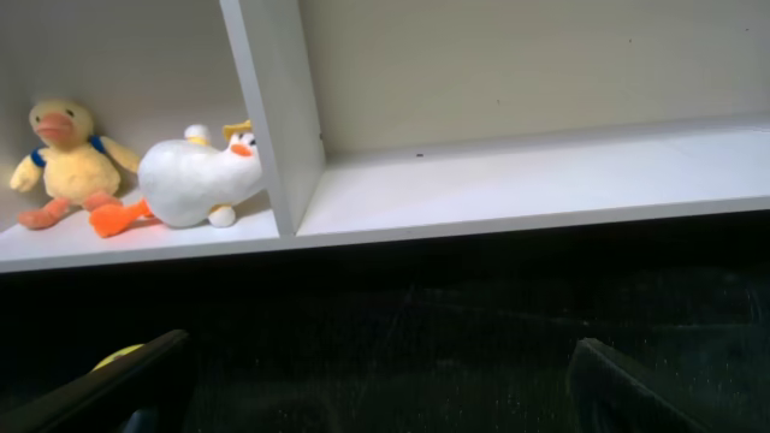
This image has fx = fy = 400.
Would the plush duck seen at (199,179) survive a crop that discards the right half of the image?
yes
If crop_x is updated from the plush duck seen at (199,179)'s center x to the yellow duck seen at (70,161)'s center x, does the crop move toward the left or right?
left
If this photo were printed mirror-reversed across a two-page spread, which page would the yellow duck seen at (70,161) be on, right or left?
right
